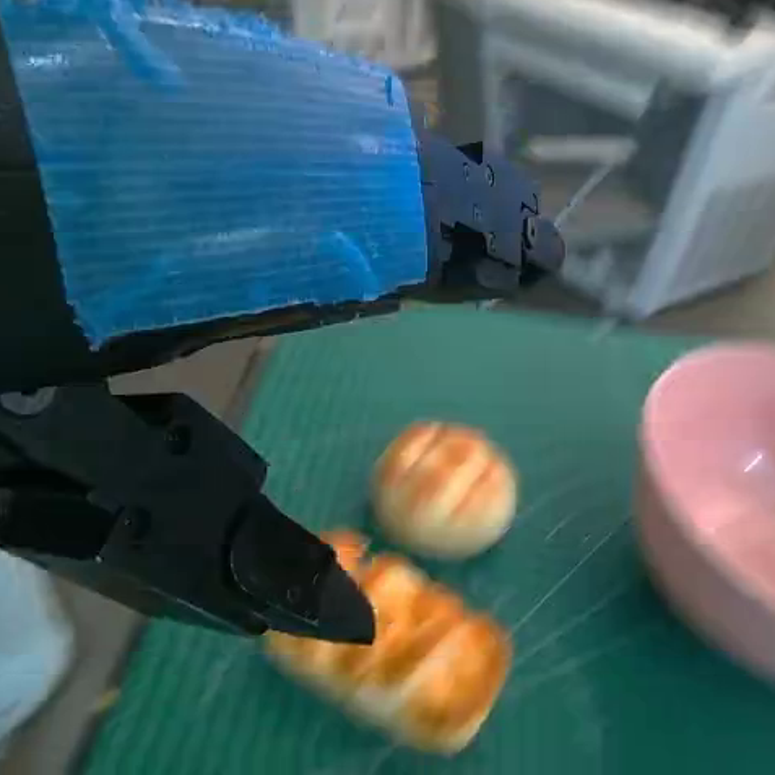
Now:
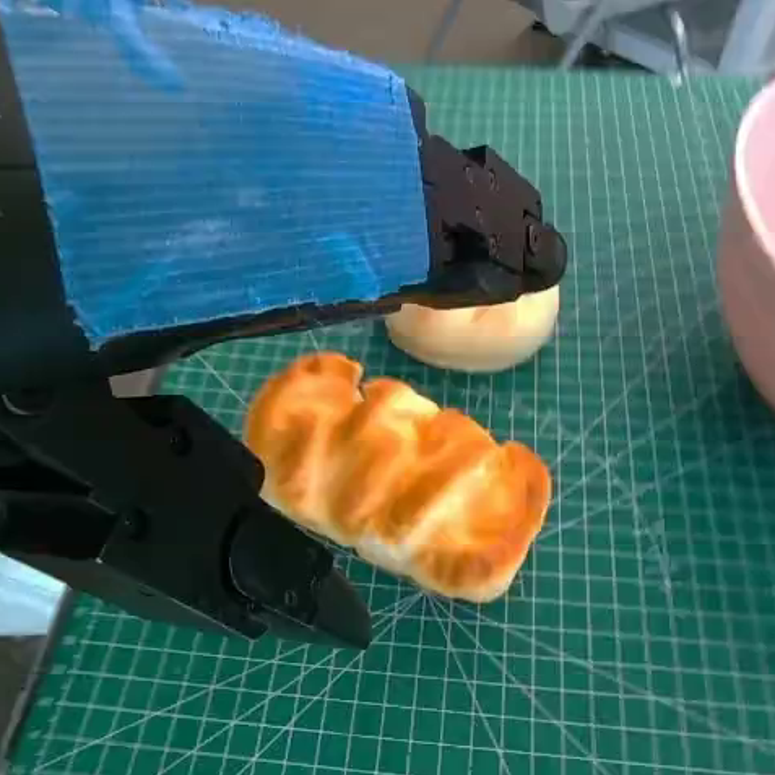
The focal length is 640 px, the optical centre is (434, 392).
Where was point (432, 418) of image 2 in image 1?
[421, 592]
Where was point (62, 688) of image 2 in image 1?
out of view
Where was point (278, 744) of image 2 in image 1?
out of view
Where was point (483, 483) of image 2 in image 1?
[458, 654]
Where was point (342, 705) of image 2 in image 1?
out of view
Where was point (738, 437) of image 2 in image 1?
[643, 628]
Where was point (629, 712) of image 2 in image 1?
out of view
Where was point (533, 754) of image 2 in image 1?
out of view
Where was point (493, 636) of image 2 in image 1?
out of view
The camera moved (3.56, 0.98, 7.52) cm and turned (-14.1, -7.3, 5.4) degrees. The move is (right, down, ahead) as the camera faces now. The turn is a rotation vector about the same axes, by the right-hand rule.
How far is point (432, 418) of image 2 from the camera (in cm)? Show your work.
In image 1: (421, 592)
Lens distortion: small
With the camera's turn undone = (421, 592) rotated by (14.1, 7.3, -5.4) degrees = (513, 426)
Parallax in x = 513 - 432 = 81 px
Pixels from centre = 513 - 434 = 79 px
Depth = (focal length × move right - pixels from centre × move ahead) / parallax = (640 × 3.56 - 79 × 7.52) / 81 = (2278.4 - 594.08) / 81 = 1684.32 / 81 = 20.8 cm
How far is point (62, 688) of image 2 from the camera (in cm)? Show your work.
In image 1: out of view, so can't triangulate
Depth ≈ 21.3 cm
